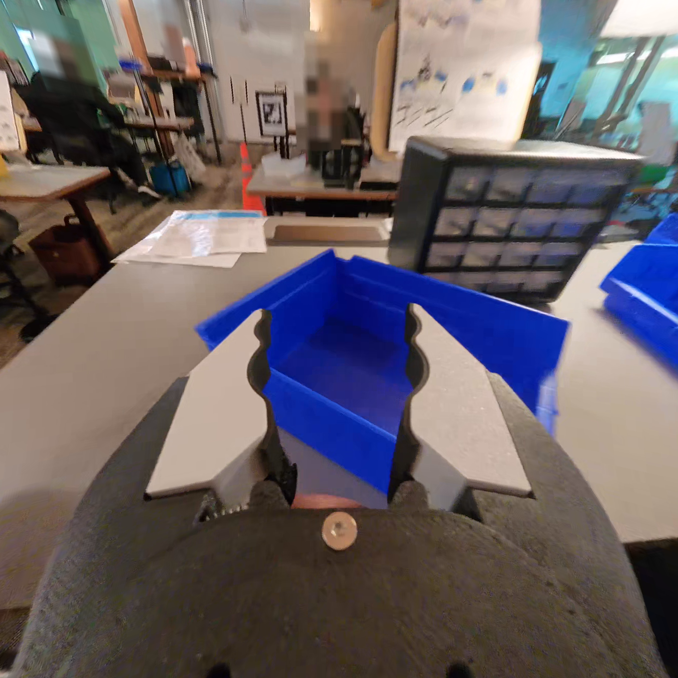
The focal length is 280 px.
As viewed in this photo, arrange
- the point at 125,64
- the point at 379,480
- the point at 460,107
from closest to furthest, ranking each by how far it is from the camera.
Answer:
the point at 379,480 → the point at 460,107 → the point at 125,64

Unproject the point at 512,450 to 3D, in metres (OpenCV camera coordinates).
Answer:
(0.041, 0.027, 0.068)

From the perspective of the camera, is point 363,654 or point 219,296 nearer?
point 363,654

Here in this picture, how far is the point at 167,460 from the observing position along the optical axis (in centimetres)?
6.6

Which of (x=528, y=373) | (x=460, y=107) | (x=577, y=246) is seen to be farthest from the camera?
(x=460, y=107)

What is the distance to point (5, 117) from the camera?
1.803m

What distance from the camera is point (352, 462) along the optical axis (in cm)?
23.4

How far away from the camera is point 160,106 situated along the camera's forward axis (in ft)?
14.071

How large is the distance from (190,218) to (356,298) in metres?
0.560

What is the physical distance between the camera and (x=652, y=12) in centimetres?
55.9

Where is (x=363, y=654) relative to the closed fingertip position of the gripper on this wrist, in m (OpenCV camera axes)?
(0.003, 0.058, -0.114)

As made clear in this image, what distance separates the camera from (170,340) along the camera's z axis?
0.374m

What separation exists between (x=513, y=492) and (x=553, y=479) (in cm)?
1.0

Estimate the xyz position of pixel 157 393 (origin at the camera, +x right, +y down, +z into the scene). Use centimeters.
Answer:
(-19.8, 5.9, 31.0)

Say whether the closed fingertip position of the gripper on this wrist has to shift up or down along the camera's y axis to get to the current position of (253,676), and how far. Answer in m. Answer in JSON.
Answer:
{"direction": "down", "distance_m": 0.060}

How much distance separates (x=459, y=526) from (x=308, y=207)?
6.650ft

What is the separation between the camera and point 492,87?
0.601m

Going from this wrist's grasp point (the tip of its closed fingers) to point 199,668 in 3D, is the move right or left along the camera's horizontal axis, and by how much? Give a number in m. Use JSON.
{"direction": "left", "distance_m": 0.018}

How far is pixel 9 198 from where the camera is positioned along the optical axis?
1.556 m

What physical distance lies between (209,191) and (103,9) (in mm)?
3871

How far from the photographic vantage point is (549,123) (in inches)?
142.43

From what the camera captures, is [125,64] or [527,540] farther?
[125,64]

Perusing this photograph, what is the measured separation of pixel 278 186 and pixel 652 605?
2.008m

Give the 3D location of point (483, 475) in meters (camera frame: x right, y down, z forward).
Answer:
(0.032, 0.030, 0.063)

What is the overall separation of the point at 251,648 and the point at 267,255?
59.5 cm

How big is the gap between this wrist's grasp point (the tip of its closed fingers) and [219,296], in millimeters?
367

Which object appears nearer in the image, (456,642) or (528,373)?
(456,642)
